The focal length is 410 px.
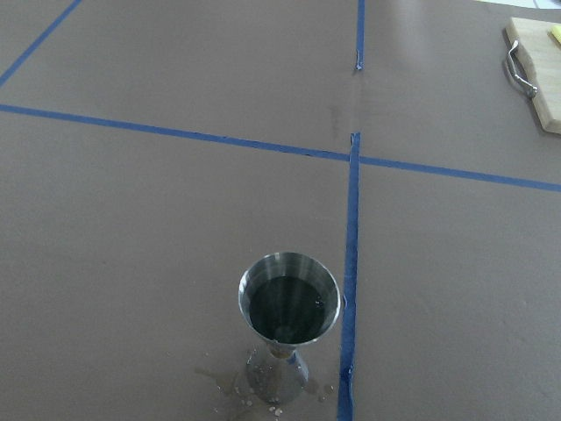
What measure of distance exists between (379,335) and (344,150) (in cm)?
19.6

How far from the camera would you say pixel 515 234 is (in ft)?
1.201

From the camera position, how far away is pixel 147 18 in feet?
1.838

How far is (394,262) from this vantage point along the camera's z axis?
1.118ft

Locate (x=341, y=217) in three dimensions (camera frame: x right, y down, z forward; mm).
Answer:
(54, 4, 367)

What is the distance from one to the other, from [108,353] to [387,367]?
0.195 meters

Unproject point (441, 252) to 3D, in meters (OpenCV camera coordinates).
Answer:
(0.137, 0.034, 0.350)

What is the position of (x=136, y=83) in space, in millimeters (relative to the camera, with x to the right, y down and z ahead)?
(-167, -149, 470)

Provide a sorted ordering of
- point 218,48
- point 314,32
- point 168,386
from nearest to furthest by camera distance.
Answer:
point 168,386, point 218,48, point 314,32

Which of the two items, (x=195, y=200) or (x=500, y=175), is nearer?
(x=195, y=200)

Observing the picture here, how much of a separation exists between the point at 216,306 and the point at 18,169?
0.780 feet

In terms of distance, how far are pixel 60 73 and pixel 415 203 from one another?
42.4 cm

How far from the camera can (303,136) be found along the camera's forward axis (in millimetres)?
431

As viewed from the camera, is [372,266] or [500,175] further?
[500,175]

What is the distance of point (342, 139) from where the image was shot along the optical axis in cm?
43.1

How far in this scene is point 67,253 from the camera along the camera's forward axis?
1.079ft

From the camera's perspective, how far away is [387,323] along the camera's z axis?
1.008ft

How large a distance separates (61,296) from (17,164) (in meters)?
0.158

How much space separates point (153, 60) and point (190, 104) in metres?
0.099

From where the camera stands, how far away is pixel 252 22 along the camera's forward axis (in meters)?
0.569

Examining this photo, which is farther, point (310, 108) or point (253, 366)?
point (310, 108)

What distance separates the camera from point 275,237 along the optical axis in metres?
0.350

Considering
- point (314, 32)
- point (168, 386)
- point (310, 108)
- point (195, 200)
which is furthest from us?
point (314, 32)
